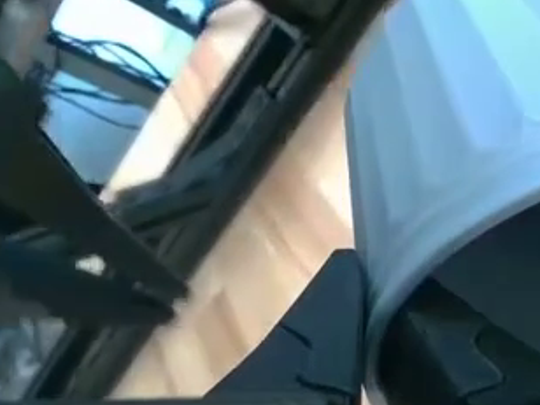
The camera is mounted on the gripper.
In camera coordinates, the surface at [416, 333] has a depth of 8 centimeters.
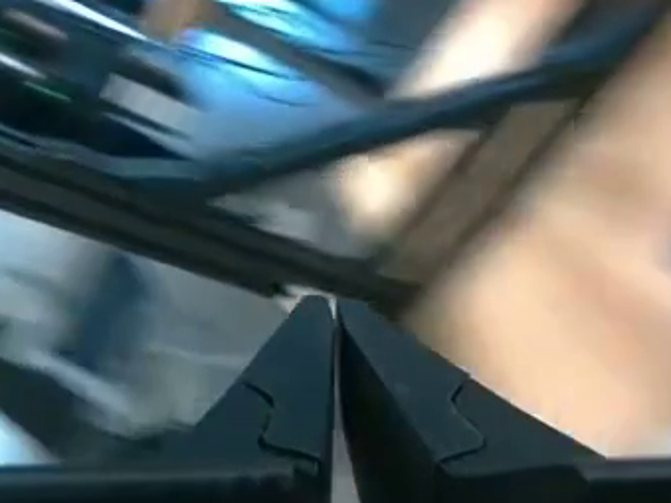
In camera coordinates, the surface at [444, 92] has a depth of 40 centimeters.
